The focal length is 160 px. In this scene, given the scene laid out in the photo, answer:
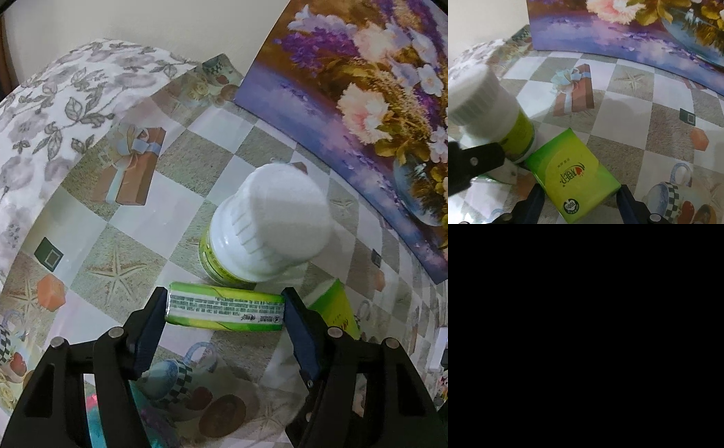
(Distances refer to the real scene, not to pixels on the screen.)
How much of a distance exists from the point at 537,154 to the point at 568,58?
0.648ft

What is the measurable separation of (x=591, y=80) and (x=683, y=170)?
16.5 centimetres

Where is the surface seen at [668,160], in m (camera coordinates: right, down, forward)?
(0.088, 0.047, 0.144)

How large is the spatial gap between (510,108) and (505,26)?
0.39 meters

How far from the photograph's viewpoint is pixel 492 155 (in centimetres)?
9.4

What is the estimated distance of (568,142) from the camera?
114 millimetres

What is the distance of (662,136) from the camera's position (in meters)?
0.16

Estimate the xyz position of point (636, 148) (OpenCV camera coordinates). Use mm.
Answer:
(54, 37, 155)

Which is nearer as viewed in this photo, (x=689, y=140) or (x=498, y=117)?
(x=498, y=117)

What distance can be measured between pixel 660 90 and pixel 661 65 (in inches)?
2.19

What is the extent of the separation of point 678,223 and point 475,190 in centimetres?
23.4

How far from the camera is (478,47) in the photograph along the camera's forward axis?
391 mm

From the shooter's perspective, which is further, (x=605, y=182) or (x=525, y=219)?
(x=605, y=182)

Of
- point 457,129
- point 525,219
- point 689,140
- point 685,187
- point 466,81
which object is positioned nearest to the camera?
point 525,219

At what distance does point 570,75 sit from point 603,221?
19.8 cm

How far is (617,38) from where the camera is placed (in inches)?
9.00

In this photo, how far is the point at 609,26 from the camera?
0.22 metres

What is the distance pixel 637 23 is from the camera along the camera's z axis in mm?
200

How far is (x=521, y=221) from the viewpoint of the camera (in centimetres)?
5.8

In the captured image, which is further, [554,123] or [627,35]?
[627,35]

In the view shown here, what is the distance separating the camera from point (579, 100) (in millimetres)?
200

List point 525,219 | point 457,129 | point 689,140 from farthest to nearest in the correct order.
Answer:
point 457,129 → point 689,140 → point 525,219

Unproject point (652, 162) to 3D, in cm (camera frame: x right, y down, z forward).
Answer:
(7.0, 4.9, 14.5)
